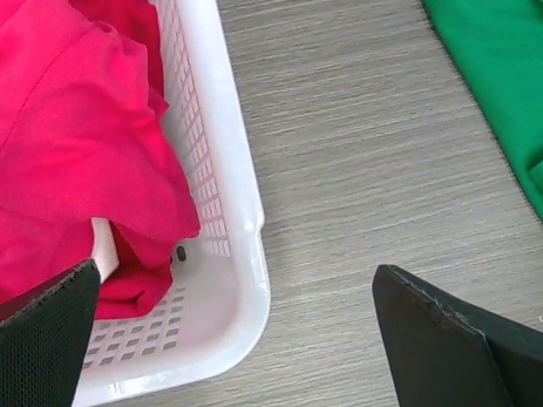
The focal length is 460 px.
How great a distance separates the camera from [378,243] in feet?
1.04

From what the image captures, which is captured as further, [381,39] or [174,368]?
[381,39]

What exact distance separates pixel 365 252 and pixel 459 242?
2.58 inches

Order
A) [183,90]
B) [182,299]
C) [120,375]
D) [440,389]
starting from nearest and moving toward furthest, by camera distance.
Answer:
[440,389] < [120,375] < [183,90] < [182,299]

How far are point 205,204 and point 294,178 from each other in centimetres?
8.1

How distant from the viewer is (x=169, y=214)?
25.1 centimetres

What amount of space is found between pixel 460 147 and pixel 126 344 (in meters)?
0.25

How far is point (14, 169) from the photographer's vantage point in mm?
204

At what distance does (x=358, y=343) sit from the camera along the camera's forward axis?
12.32 inches

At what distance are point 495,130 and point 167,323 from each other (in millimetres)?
251

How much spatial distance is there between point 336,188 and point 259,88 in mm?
85

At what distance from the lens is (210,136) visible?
21.0cm

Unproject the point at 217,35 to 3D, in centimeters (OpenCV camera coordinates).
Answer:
(-2.4, -7.6, 20.8)

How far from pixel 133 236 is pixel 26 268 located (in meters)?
0.06

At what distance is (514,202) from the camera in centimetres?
32.4

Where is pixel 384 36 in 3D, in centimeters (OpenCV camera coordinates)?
(7.7, -11.5, 32.3)

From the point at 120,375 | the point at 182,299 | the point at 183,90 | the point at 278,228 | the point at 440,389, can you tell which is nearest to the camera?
the point at 440,389

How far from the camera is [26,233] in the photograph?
0.719 ft

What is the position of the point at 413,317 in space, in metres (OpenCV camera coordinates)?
(0.036, 0.029, 0.118)

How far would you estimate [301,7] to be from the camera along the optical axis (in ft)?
1.05

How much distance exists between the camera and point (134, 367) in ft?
0.67

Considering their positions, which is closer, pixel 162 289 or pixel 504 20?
pixel 162 289

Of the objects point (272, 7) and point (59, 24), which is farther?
point (272, 7)
